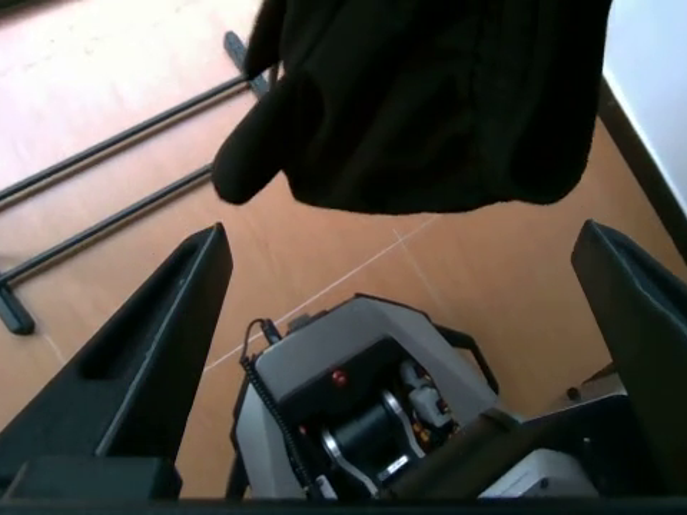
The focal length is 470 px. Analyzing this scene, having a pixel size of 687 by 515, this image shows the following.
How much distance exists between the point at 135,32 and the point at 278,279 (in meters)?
0.713

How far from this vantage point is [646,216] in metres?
1.458

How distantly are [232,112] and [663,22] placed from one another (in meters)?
1.156

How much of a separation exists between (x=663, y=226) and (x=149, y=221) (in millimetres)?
1539

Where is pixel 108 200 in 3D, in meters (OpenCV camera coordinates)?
(-0.541, -0.131, 1.114)

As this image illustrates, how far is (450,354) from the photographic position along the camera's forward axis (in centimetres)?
96.6

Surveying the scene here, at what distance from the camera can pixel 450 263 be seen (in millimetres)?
1298

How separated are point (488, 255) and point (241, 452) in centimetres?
84.3

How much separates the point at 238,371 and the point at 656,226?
53.59 inches

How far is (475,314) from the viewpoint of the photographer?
50.60 inches

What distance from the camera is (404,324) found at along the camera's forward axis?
0.964m

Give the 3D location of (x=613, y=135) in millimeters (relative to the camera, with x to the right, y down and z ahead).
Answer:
(889, -403, 1483)

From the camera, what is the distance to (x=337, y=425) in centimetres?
94.9

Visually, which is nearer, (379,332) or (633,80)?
(379,332)

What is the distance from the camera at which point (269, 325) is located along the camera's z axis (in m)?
0.933

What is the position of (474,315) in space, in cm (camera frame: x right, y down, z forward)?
(36.6, 16.1, 128.3)

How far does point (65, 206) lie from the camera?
1095 millimetres

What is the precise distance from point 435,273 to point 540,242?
35.5cm

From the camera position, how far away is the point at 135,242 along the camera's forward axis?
111.4cm

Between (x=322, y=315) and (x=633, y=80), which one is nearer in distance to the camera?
(x=322, y=315)
